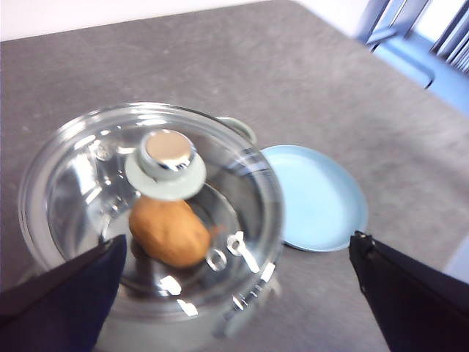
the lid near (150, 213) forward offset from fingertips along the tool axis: 19.5 cm.
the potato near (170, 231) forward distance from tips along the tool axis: 18.4 cm.
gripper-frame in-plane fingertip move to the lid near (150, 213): Left by 9.3 cm, down by 8.5 cm.
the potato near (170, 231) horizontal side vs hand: Left.
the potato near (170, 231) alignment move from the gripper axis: Left by 7.1 cm, down by 10.0 cm.
